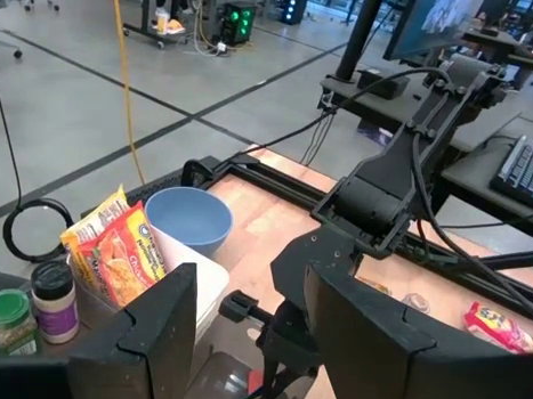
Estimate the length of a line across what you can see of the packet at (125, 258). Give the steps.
Physical size ≈ 10.4 cm
Opposite edges: (92, 283), (153, 238)
Size in the image = √((153 − 92)² + (283 − 238)²) = 76 px
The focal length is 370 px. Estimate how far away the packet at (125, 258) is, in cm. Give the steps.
Distance from the camera = focal length × physical size ÷ size in the image = 370 × 10.4 ÷ 76 = 50.6 cm
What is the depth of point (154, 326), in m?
0.067
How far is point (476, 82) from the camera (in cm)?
38.0
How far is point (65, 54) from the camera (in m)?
3.546
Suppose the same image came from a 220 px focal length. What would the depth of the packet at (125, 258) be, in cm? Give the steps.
Distance from the camera = focal length × physical size ÷ size in the image = 220 × 10.4 ÷ 76 = 30.1 cm
